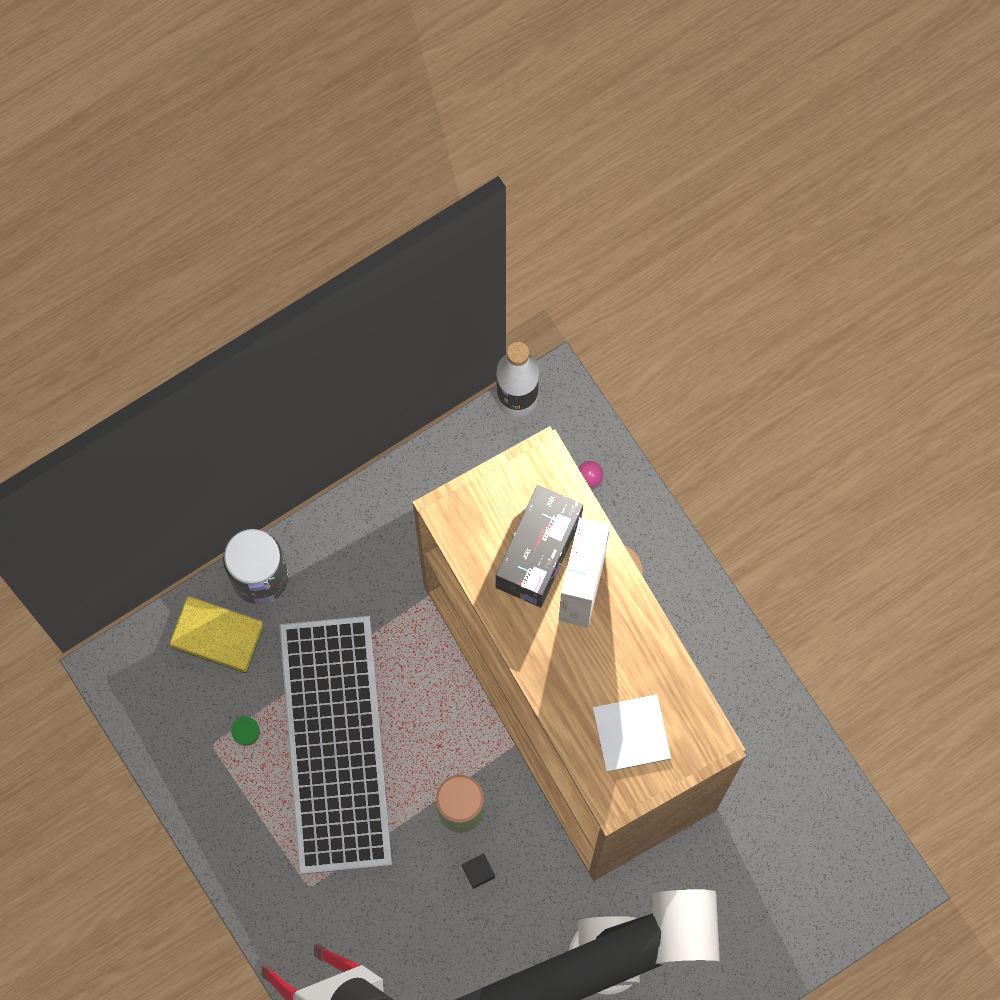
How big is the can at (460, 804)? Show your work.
True span ≈ 6.4 cm
Endpoints: (436, 804), (483, 804)
Span in the image = 483 - 436 = 47 px
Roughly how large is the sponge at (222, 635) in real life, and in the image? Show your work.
True span ≈ 11.6 cm
Endpoints: (178, 621), (255, 647)
Span in the image = sqrt((255 - 178)^2 + (647 - 621)^2) = 81 px
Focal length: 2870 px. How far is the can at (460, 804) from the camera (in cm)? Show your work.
Distance = focal length * true span / span in the image = 2870 * 6.4 / 47 = 390.8 cm
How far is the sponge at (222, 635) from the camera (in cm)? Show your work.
Distance = focal length * true span / span in the image = 2870 * 11.6 / 81 = 411.0 cm
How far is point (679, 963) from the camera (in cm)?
358.8
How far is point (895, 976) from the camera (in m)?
4.696
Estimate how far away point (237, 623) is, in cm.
408.1
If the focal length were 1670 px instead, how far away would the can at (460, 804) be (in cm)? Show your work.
Distance = focal length * true span / span in the image = 1670 * 6.4 / 47 = 227.4 cm
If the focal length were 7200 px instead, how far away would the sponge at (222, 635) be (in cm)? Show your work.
Distance = focal length * true span / span in the image = 7200 * 11.6 / 81 = 1031.1 cm
